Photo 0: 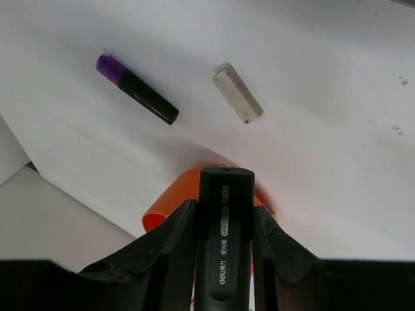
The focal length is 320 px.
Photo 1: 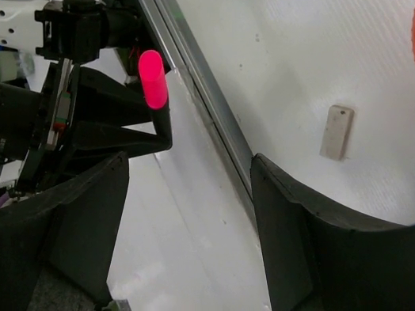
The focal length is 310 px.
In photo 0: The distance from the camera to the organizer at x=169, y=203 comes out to 13.9 inches.
